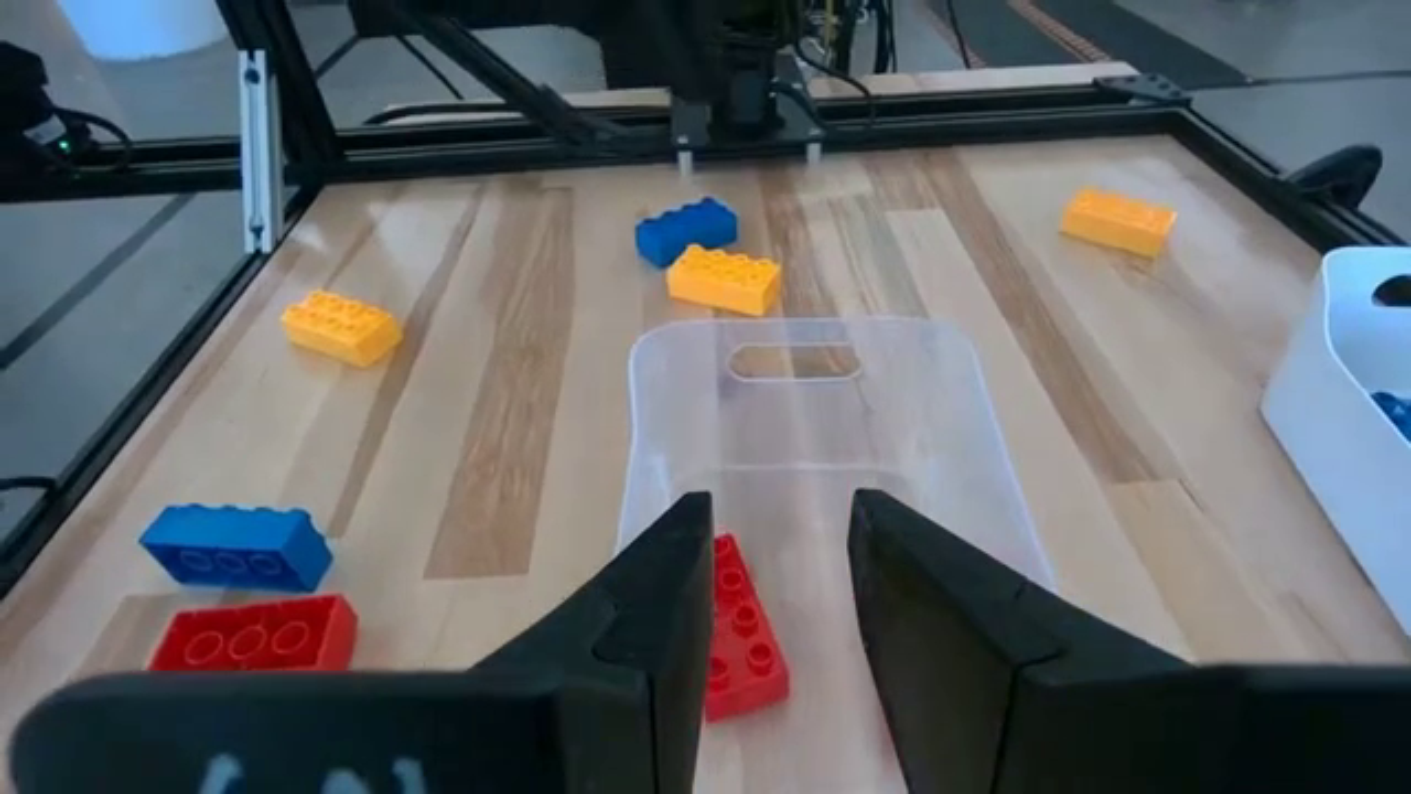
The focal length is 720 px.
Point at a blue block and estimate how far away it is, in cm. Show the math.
Position in the image: (686, 232)
Edges: (636, 249), (734, 215)
Span in pixels = √((734 − 636)² + (249 − 215)²) = 104 px
Actual span ≈ 7.2 cm
Depth = focal length × actual span ÷ span in pixels = 720 × 7.2 ÷ 104 = 49.8 cm
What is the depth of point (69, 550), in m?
0.328
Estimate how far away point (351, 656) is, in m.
0.284
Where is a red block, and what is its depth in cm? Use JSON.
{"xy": [735, 625], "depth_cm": 26.3}
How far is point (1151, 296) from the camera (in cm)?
43.9
